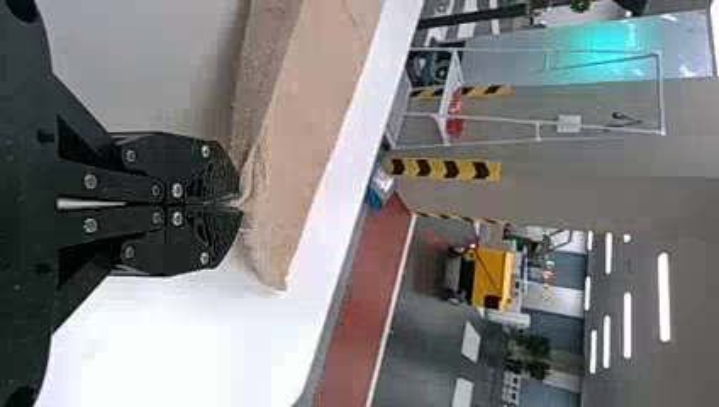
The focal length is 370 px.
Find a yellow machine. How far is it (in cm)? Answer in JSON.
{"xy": [492, 260], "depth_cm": 447.2}
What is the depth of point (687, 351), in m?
4.24
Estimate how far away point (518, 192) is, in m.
2.38
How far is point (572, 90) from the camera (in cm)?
229.8
